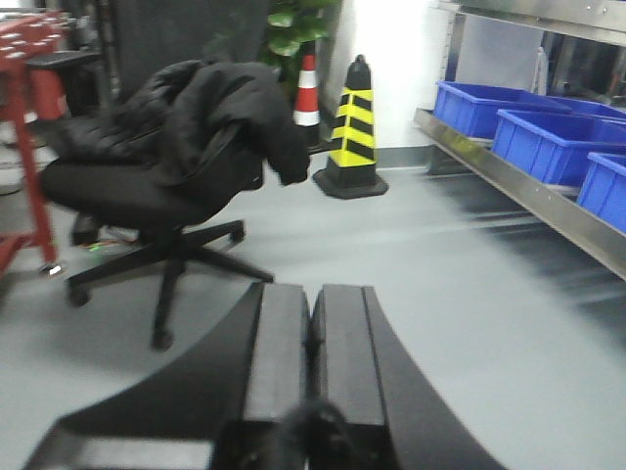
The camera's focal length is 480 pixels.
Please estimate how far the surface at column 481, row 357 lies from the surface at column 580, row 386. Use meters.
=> 0.243 meters
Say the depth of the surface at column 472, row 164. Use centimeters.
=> 190.7 centimeters
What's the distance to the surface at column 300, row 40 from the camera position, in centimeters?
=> 234.5 centimeters
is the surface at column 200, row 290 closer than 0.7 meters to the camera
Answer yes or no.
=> no
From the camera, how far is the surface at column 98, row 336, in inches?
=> 52.9 inches
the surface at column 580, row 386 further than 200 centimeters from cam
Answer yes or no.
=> no
